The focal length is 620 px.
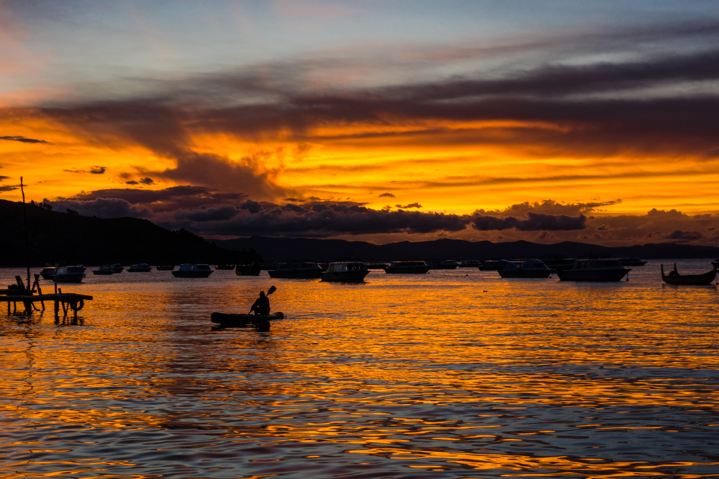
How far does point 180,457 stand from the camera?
476 inches

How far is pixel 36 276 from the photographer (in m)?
59.8

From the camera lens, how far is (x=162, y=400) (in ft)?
59.0

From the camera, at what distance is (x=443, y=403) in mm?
17203

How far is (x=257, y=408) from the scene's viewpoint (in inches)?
659

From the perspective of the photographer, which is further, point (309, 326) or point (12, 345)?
point (309, 326)

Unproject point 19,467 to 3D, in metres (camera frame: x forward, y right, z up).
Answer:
(11.55, -6.33, -4.26)

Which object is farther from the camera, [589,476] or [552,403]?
[552,403]

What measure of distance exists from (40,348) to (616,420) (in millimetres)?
26717

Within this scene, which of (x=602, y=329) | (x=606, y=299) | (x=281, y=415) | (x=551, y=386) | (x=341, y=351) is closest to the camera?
(x=281, y=415)

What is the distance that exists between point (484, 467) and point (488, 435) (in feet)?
8.38

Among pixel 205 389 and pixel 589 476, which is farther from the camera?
pixel 205 389

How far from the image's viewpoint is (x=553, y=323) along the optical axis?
138 feet

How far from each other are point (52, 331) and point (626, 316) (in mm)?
40453

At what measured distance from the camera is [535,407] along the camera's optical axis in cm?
1666

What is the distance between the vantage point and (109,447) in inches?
509

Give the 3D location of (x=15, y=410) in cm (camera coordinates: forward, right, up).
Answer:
(1656, -917, -457)

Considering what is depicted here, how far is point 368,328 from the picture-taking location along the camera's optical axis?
39469mm

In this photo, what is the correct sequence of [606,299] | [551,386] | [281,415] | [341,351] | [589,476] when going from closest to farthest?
[589,476], [281,415], [551,386], [341,351], [606,299]

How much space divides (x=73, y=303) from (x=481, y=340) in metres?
37.5

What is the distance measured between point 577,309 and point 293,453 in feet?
155

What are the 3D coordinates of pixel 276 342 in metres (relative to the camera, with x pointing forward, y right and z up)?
(32.69, -4.39, -5.45)

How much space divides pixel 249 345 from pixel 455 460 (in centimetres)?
2119
